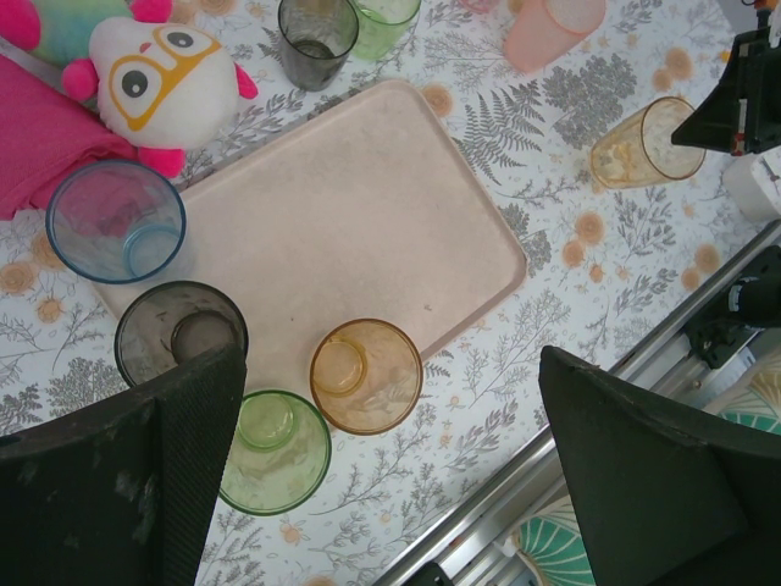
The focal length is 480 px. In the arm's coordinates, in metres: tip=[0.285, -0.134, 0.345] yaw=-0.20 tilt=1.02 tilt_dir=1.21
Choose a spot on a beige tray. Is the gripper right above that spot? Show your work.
Beige tray: pixel (359, 216)
Going straight down, the gripper lands at: (308, 354)
Error right in the image ≈ 0.049 m
Error up in the image ≈ 0.143 m
Image right, in the arm's axes = (cos(yaw), sin(yaw)) = (cos(-0.20), sin(-0.20)) = (0.980, -0.199)
Image up, in the arm's axes = (-sin(yaw), cos(yaw)) = (0.199, 0.980)
Move = error right × image right + error up × image up = 0.049 × (0.980, -0.199) + 0.143 × (0.199, 0.980) = (0.076, 0.130) m
Target = tip + move = (0.285, -0.134) + (0.076, 0.130) = (0.361, -0.004) m
Distance to move = √(0.076² + 0.130²) = 0.151 m
Lined up (within 0.02 m)? 0.151 ≥ 0.02, so no
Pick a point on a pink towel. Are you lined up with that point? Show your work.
Pink towel: pixel (50, 134)
Going straight down, the gripper lands at: (308, 354)
Error right in the image ≈ -0.212 m
Error up in the image ≈ 0.169 m
Image right, in the arm's axes = (cos(yaw), sin(yaw)) = (cos(-0.20), sin(-0.20)) = (0.980, -0.199)
Image up, in the arm's axes = (-sin(yaw), cos(yaw)) = (0.199, 0.980)
Move = error right × image right + error up × image up = -0.212 × (0.980, -0.199) + 0.169 × (0.199, 0.980) = (-0.174, 0.208) m
Target = tip + move = (0.285, -0.134) + (-0.174, 0.208) = (0.111, 0.074) m
Distance to move = √((-0.174)² + 0.208²) = 0.271 m
Lined up (within 0.02 m)? 0.271 ≥ 0.02, so no
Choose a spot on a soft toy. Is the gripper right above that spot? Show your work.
Soft toy: pixel (166, 82)
Going straight down, the gripper lands at: (308, 354)
Error right in the image ≈ -0.127 m
Error up in the image ≈ 0.217 m
Image right, in the arm's axes = (cos(yaw), sin(yaw)) = (cos(-0.20), sin(-0.20)) = (0.980, -0.199)
Image up, in the arm's axes = (-sin(yaw), cos(yaw)) = (0.199, 0.980)
Move = error right × image right + error up × image up = -0.127 × (0.980, -0.199) + 0.217 × (0.199, 0.980) = (-0.081, 0.238) m
Target = tip + move = (0.285, -0.134) + (-0.081, 0.238) = (0.204, 0.104) m
Distance to move = √((-0.081)² + 0.238²) = 0.251 m
Lined up (within 0.02 m)? 0.251 ≥ 0.02, so no
